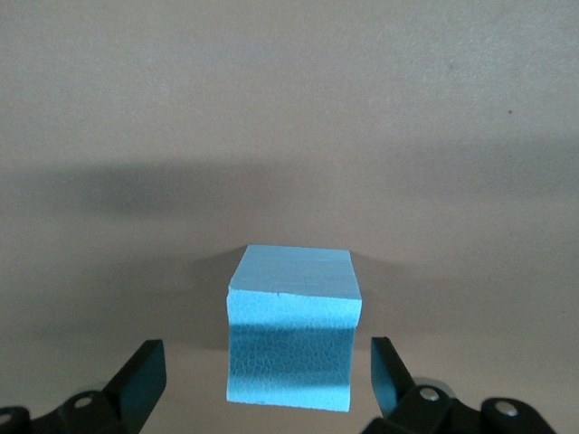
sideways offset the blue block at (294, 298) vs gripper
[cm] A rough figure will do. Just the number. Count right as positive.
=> 1
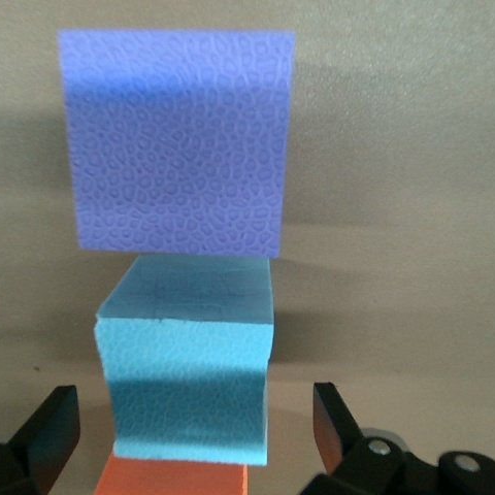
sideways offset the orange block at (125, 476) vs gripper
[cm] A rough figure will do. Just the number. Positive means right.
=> -3
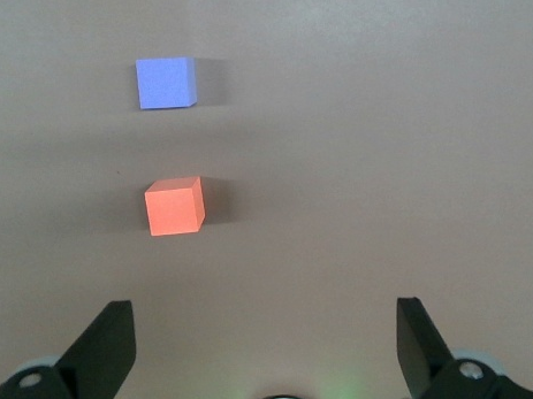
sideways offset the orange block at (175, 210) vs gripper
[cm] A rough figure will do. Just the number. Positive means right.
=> -14
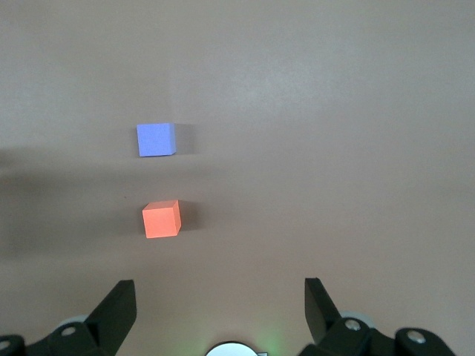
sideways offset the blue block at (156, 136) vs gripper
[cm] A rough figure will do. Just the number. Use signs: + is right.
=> -14
